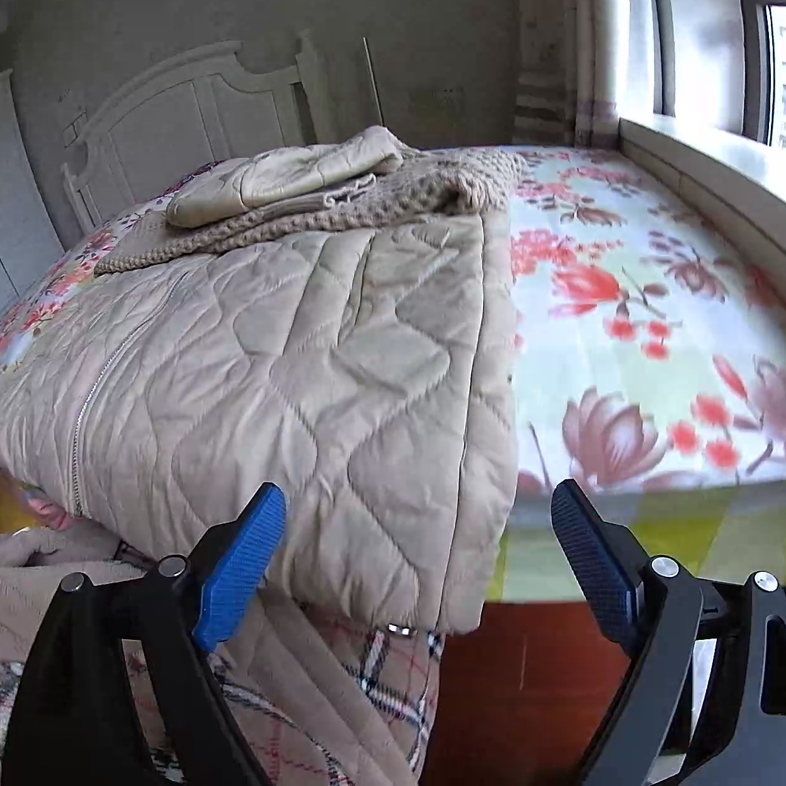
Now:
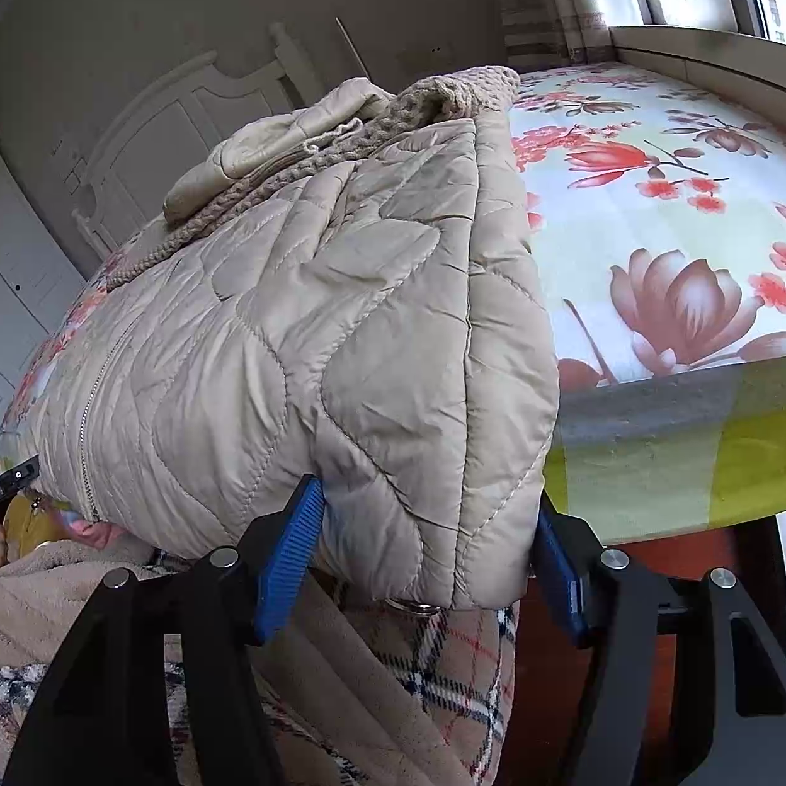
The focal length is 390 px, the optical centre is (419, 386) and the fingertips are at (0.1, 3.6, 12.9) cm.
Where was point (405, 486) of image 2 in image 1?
[408, 546]
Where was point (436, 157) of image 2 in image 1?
[449, 268]
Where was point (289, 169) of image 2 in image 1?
[305, 216]
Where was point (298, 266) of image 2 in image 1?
[327, 351]
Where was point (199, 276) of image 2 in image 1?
[216, 313]
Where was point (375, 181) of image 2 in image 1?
[391, 271]
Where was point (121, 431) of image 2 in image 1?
[135, 448]
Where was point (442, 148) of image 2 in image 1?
[455, 257]
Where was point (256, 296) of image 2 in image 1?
[290, 371]
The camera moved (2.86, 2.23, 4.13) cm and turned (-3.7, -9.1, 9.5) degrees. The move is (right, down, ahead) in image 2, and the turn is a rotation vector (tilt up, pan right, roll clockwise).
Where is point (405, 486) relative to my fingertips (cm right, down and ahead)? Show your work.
Same point in image 1: (408, 546)
Lens distortion: small
Corrected for the turn = (408, 546) rotated by (3.7, 9.1, -9.5) degrees = (494, 514)
Disparity in x = 494 - 405 = 89 px
Pixels from centre = 494 - 419 = 75 px
Depth = (focal length · move right - pixels from centre · move ahead) / disparity = (390 · 2.86 - 75 · 4.13) / 89 = (1115.4 - 309.75) / 89 = 805.65 / 89 = 9.1 cm
Right of the camera = (x - centre x) · depth / focal length = (405 - 419) · 9.1 / 390 = -0.3 cm
Down from the camera = (y - centre y) · depth / focal length = (486 - 386) · 9.1 / 390 = 2.3 cm
Offset = (right, down, depth) - fingertips = (-0.3, 2.3, 9.1) - (0.1, 3.6, 12.9) = (-0.4, -1.3, -3.8) cm
Would the fingertips close on that exact spot? no
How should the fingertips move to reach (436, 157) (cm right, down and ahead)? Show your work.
Same point in image 1: (449, 268)
Lens distortion: too large to triangulate
Estimated depth ≈ 15.5 cm
Right of the camera ≈ 0.7 cm
Down from the camera ≈ -10.4 cm
Offset = (right, down, depth) - fingertips = (0.7, -10.4, 15.5) - (0.1, 3.6, 12.9) = (0.6, -14.0, 2.6) cm
Would the fingertips close on that exact spot? no
